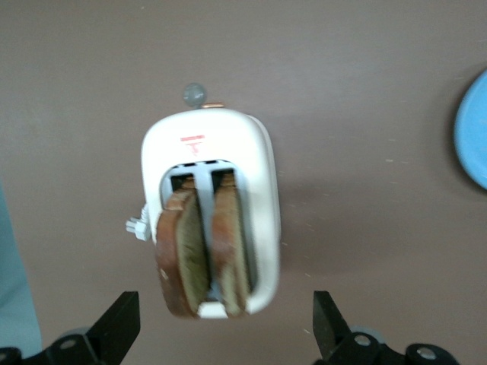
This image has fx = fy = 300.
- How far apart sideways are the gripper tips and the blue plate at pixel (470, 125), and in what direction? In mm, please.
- I'd say 318mm to the right.
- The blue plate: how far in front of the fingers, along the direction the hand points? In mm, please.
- The blue plate: 249mm.
